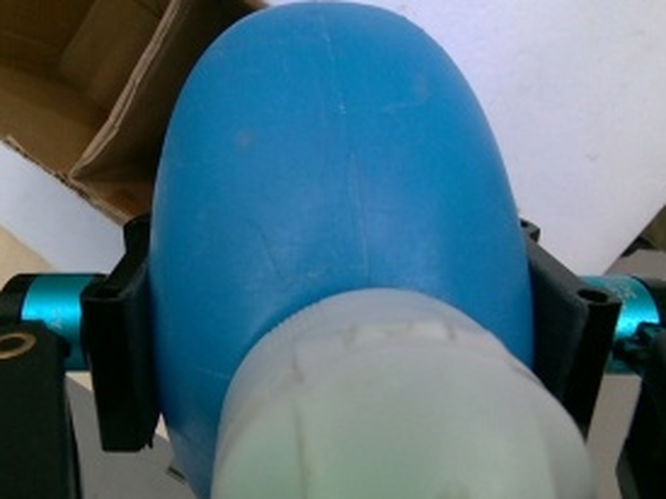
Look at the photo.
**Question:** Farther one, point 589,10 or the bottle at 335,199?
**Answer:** Point 589,10.

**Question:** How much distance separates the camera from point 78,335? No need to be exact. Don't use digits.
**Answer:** Three inches.

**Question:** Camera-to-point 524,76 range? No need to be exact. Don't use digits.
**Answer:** Fourteen inches.

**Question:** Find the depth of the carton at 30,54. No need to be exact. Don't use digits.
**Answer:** Twelve inches.

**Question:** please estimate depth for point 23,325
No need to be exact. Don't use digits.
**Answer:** Three inches.

